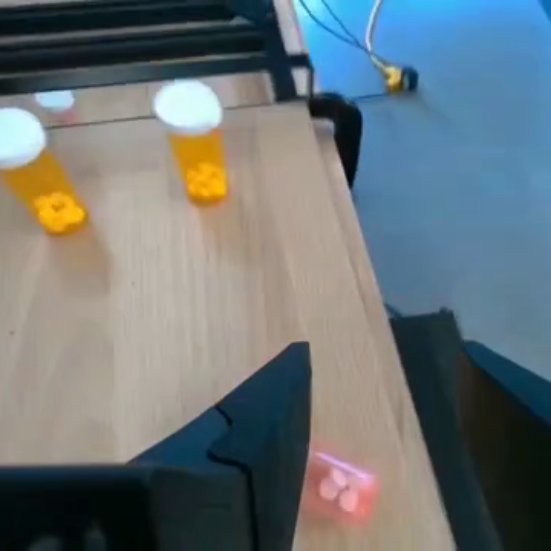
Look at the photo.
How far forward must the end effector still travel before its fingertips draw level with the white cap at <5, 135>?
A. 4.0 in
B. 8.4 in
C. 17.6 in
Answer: A
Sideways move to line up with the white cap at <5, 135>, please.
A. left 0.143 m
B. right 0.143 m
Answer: A
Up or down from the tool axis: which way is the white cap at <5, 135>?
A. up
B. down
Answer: A
